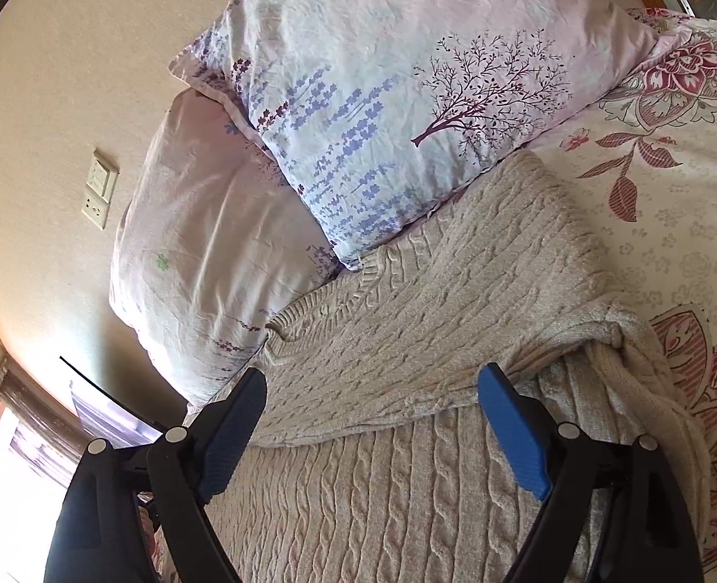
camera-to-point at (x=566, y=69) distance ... 6 inches
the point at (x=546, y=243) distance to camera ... 5 inches
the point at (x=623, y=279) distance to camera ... 4 inches
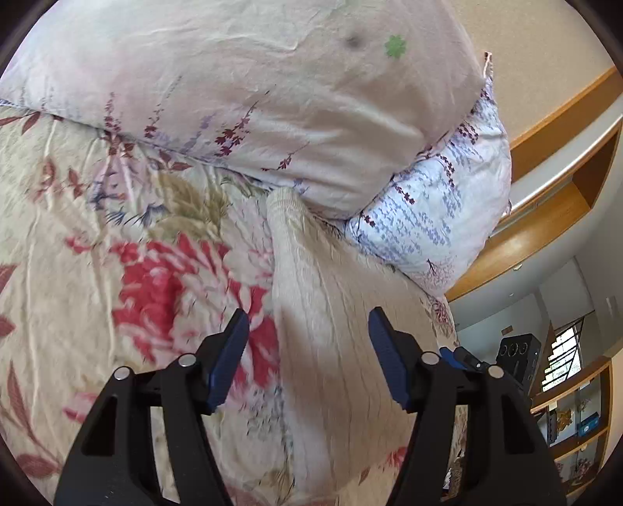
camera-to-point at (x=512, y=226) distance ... 52 inches
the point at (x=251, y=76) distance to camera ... 5 inches
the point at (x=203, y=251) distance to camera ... 6 inches
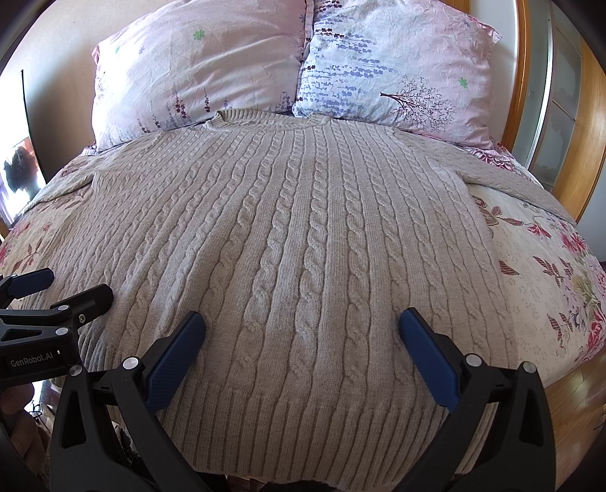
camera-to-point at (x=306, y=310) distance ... 4 inches
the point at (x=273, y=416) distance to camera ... 3 inches
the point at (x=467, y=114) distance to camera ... 12 inches
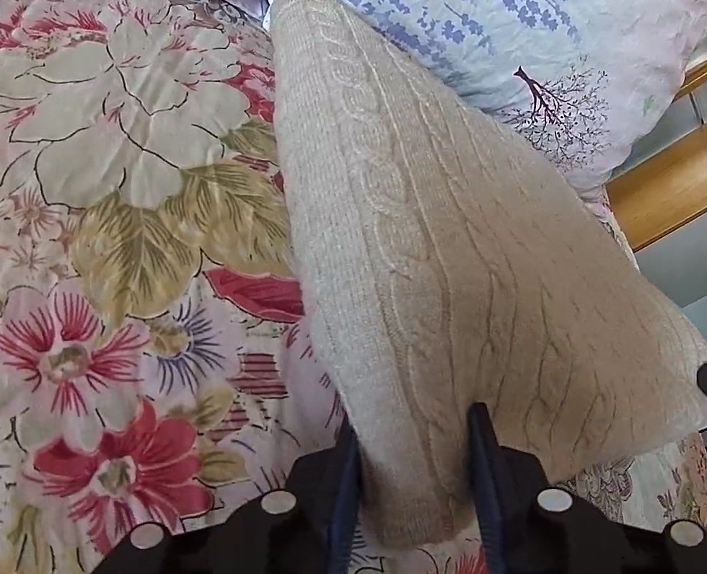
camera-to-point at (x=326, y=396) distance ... 5 inches
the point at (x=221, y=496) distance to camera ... 4 inches
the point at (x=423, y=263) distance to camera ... 5 inches
